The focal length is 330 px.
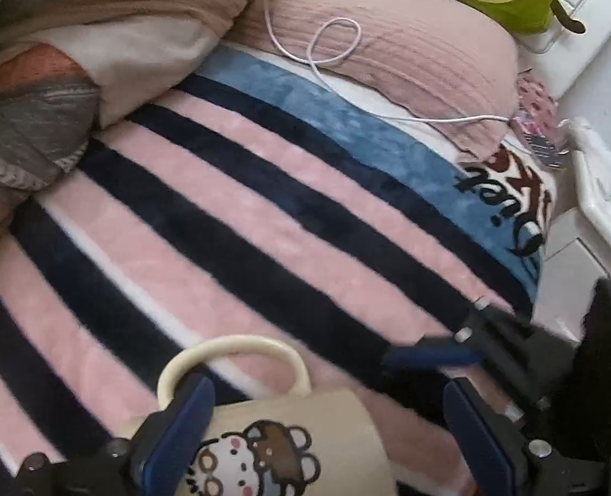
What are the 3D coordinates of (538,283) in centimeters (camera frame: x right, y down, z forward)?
(22.9, 2.9, 26.6)

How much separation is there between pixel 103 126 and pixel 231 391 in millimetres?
235

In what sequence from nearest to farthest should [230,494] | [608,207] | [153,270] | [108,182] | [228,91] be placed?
[230,494], [153,270], [108,182], [228,91], [608,207]

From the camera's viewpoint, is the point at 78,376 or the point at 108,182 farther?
the point at 108,182

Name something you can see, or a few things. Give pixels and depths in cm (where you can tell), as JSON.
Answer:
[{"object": "white cable", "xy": [331, 48]}, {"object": "cluttered white bedside shelf", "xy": [609, 205], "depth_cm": 39.5}, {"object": "cream mug", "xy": [271, 481], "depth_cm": 8.8}, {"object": "pink pillow", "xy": [412, 59], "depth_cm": 29.0}]

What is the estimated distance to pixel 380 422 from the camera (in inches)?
6.41

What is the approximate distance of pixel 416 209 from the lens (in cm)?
25.5

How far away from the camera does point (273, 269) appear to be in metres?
0.200

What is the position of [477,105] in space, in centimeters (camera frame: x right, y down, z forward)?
(16.6, -14.9, 27.8)

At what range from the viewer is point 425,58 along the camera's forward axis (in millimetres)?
286

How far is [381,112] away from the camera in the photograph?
313 mm

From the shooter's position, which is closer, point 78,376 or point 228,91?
point 78,376

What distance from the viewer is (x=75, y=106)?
17.9cm

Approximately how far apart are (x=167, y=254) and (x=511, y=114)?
0.376 metres

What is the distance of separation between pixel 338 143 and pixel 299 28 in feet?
0.556

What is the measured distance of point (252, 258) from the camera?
0.201 meters

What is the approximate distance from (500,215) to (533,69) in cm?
49.1

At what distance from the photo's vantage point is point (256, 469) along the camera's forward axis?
90 mm
